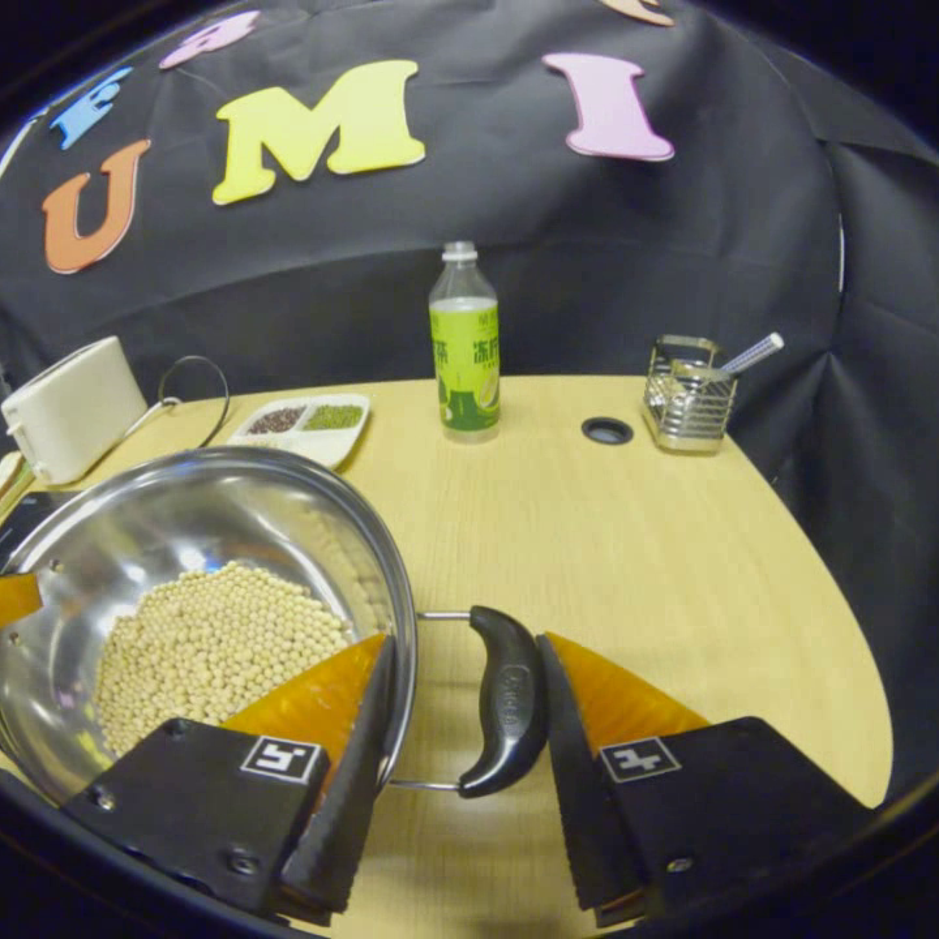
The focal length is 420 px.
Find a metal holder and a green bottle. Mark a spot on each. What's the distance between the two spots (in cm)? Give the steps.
Metal holder: at (691, 389), depth ~ 33.6 cm
Green bottle: at (464, 298), depth ~ 32.4 cm
Offset across the image ~ 22.5 cm
Depth offset = 33.6 - 32.4 = 1.2 cm
Total distance = sqrt(offset across the image**2 + depth offset**2) = sqrt(22.5**2 + 1.2**2) = 22.5 cm
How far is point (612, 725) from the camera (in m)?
0.081
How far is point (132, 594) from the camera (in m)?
0.202
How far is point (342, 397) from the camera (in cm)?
48.9
